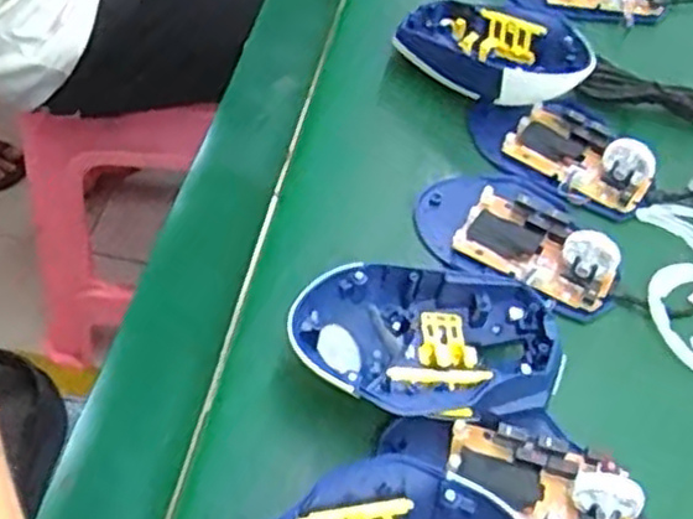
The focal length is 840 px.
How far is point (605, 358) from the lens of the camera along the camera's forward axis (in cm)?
42.1

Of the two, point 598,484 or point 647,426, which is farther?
point 647,426

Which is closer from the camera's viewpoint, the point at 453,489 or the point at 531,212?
the point at 453,489

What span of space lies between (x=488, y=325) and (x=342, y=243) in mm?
90

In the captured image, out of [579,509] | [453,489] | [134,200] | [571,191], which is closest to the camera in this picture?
[453,489]

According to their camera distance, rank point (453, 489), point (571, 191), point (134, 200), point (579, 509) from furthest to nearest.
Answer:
point (134, 200), point (571, 191), point (579, 509), point (453, 489)

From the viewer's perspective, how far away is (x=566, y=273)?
1.383ft

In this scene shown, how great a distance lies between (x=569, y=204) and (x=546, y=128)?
5.4 centimetres

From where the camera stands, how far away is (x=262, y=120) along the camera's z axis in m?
0.483

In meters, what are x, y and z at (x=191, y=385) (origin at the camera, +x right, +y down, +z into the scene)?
(-0.078, 0.063, 0.419)

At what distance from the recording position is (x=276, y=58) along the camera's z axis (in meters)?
0.504

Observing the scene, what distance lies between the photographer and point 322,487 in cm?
32.6

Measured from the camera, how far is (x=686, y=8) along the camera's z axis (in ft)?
1.904

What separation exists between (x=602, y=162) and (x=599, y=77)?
6.9 cm

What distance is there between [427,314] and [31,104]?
0.573m

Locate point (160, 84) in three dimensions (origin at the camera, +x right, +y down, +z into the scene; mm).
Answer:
(-179, -168, 793)

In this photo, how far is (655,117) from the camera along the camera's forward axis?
505 millimetres

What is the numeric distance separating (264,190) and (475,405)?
0.567ft

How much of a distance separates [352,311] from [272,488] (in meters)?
0.086

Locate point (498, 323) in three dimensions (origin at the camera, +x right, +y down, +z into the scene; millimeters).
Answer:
(71, 30, 393)

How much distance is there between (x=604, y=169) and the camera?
1.520 ft

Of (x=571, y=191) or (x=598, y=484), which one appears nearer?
(x=598, y=484)

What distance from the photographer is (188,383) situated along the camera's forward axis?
16.47 inches
